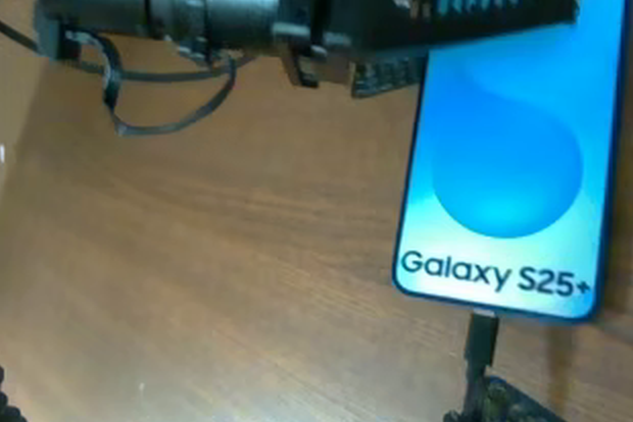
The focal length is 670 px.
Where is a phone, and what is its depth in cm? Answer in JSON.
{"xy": [501, 245], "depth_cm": 26.1}
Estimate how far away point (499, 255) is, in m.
0.260
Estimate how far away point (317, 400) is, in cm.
33.1
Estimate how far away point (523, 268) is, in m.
0.252
